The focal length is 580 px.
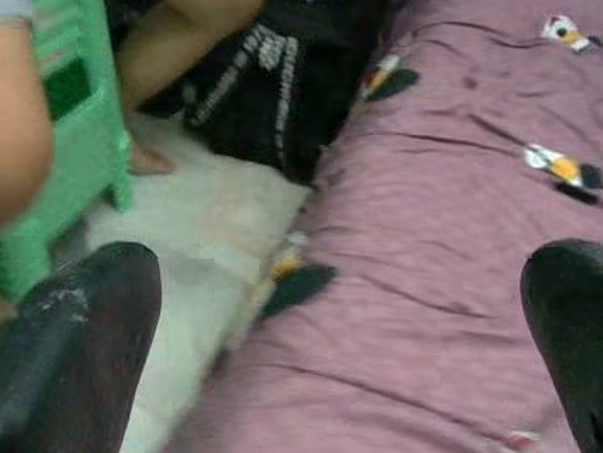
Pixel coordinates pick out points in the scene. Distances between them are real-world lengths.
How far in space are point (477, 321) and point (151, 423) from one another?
0.52m

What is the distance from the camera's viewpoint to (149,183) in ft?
3.78

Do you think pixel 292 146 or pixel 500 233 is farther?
pixel 292 146

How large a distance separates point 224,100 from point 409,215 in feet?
2.24

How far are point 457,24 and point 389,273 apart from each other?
0.62m

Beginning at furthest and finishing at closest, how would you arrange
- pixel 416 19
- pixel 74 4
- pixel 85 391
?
pixel 416 19, pixel 74 4, pixel 85 391

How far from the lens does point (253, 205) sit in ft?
3.86

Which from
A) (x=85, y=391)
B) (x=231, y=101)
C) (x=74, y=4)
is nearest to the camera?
(x=85, y=391)

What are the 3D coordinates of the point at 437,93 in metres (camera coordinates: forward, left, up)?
(0.826, -0.193, 0.190)

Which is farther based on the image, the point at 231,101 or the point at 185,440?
the point at 231,101

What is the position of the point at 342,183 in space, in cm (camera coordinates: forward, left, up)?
(67.8, -4.7, 4.9)

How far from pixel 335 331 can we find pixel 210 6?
0.61 m

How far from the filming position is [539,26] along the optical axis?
104.6 centimetres

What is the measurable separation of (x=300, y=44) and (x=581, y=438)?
43.37 inches

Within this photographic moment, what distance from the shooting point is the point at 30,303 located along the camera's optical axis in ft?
0.23

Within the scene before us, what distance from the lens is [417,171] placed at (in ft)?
2.25

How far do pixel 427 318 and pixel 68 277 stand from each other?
0.45m

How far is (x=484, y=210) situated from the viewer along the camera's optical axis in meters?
0.65

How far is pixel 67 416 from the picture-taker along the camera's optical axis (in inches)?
2.57

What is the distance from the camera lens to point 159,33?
930mm

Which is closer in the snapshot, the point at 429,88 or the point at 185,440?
the point at 185,440

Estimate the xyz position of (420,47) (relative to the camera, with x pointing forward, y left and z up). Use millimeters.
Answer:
(937, -192, 289)

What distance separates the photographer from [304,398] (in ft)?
1.39
